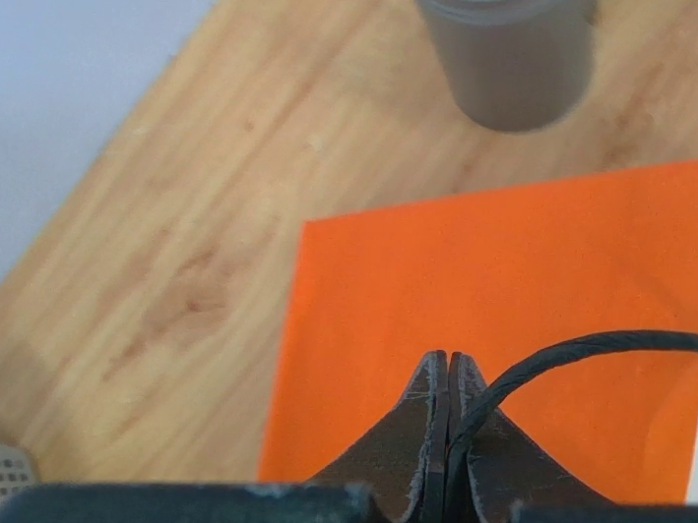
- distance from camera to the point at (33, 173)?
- 52.7 centimetres
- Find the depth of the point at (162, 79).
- 55.1 centimetres
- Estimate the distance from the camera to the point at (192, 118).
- 53.4 centimetres
